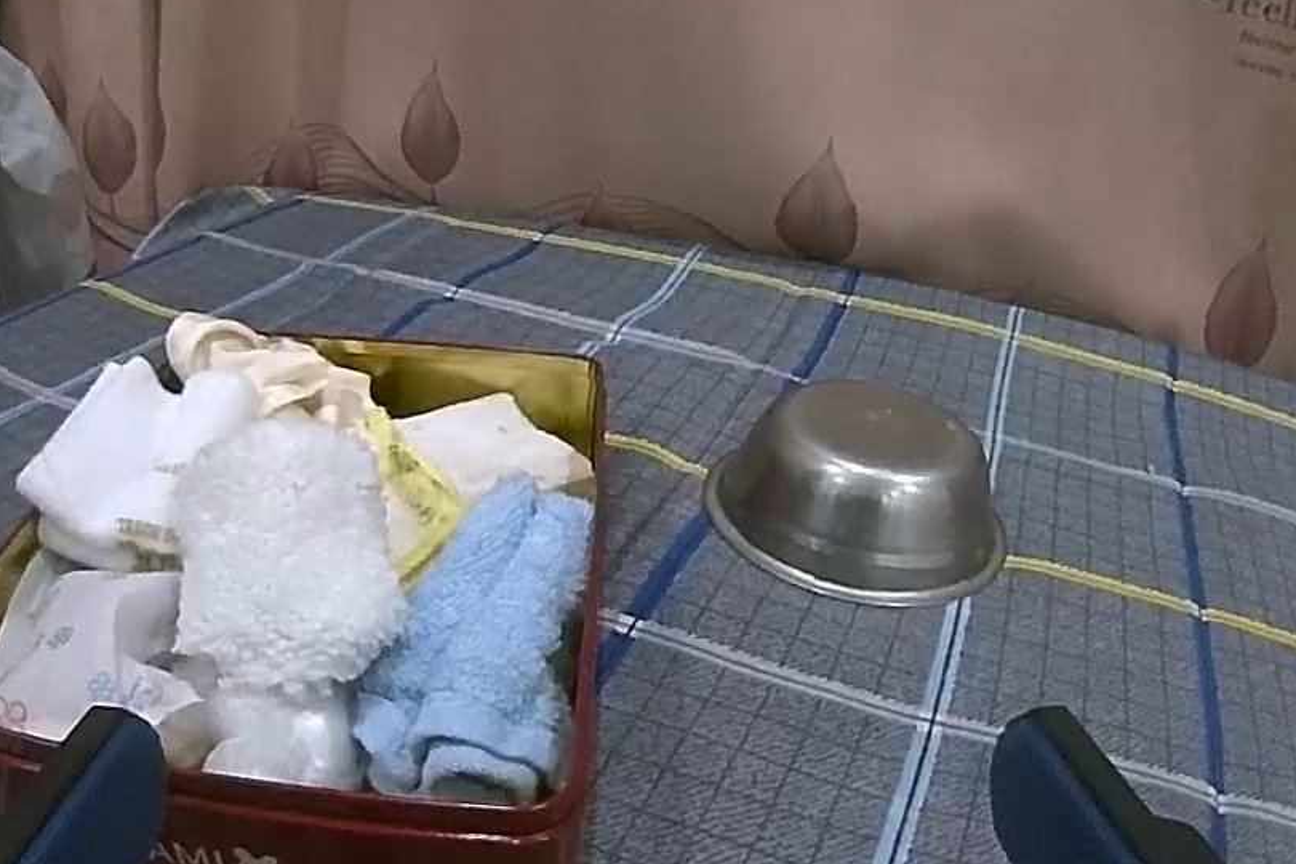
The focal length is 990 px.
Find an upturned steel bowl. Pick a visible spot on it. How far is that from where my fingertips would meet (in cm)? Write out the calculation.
Where the fingertips would meet: pixel (585, 701), depth ≈ 12.9 cm
Upturned steel bowl: pixel (858, 493), depth ≈ 35.3 cm
Forward = object depth − fingertip depth = 35.3 − 12.9 = 22.4 cm
Right of the fingertips ≈ 10.2 cm
Down from the fingertips ≈ -1.3 cm
Distance = √(forward² + right² + down²) = √(22.4² + 10.2² + (-1.3)²) = 24.6 cm
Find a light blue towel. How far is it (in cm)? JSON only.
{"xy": [482, 648], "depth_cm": 23.8}
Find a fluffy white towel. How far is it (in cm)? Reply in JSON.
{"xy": [282, 552], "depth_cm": 24.1}
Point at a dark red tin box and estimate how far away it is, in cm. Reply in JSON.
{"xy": [410, 856], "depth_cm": 19.9}
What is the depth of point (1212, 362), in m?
0.52
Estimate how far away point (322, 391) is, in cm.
35.6
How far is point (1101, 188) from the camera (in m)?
0.52
